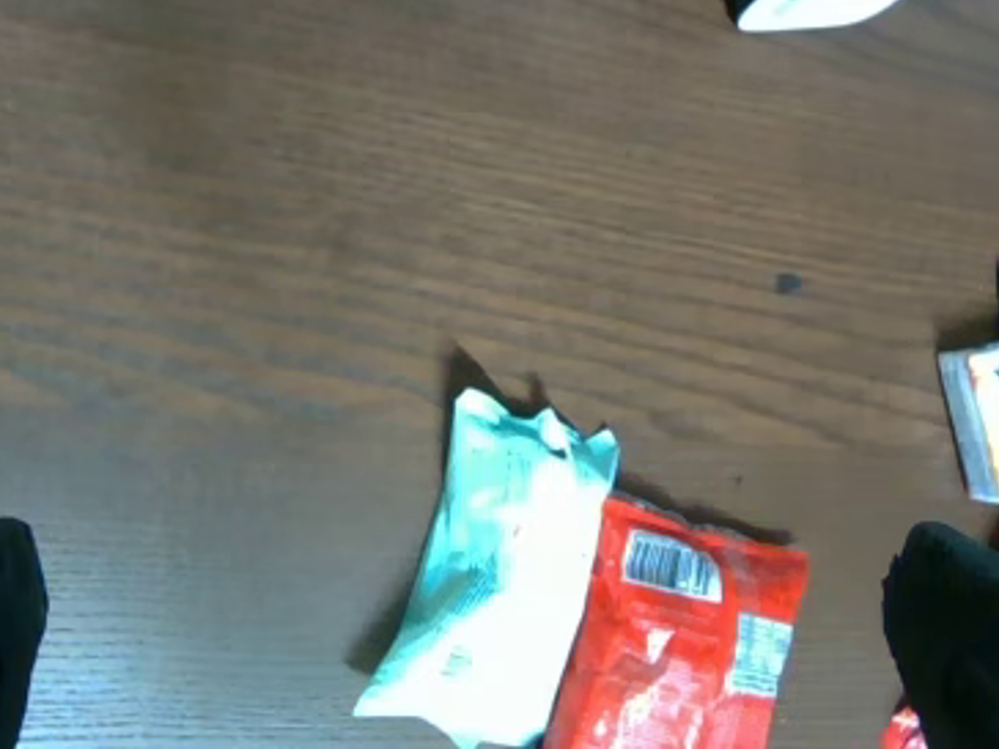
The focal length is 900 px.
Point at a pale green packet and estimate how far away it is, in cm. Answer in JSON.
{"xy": [470, 668], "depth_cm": 33.6}
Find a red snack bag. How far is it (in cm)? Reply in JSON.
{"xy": [698, 588], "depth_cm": 36.5}
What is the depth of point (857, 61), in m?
0.464
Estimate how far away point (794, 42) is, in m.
0.453
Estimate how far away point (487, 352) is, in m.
0.381
